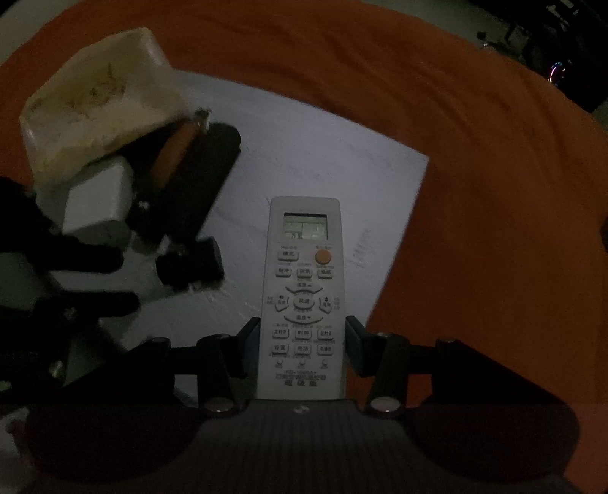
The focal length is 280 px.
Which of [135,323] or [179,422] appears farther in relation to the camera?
[135,323]

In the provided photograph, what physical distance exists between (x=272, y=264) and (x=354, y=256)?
6.6cm

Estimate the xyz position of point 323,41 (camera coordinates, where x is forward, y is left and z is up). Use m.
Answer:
(0.310, -0.022, 0.295)

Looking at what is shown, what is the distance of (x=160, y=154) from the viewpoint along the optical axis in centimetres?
18.2

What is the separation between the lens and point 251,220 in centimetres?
18.2

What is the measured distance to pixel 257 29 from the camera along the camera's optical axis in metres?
0.32

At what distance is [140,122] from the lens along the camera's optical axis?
0.545ft

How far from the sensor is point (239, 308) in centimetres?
16.9

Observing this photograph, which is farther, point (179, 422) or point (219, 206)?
point (219, 206)

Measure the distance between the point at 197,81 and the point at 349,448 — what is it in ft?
0.97

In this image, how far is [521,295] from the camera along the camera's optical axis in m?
0.22

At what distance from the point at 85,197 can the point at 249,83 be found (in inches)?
8.57

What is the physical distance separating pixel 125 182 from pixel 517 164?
1.308ft

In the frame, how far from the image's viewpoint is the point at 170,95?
171mm

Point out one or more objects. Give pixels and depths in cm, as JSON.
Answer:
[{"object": "white sheet", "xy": [322, 160], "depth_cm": 20.0}, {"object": "remote control", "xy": [303, 288], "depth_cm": 12.7}]

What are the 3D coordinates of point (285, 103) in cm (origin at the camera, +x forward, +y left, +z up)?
(21.5, 1.9, 12.9)

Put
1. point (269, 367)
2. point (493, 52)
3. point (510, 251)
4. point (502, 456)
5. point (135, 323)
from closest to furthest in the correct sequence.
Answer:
point (502, 456) → point (269, 367) → point (135, 323) → point (510, 251) → point (493, 52)

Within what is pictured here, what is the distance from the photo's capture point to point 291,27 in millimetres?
321
